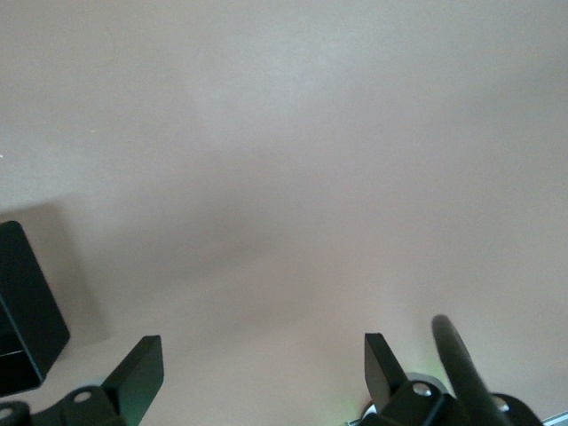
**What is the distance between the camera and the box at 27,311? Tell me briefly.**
48.9 cm or so.

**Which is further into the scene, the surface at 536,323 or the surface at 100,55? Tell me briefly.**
That would be the surface at 536,323.

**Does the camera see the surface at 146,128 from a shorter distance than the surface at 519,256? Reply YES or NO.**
YES

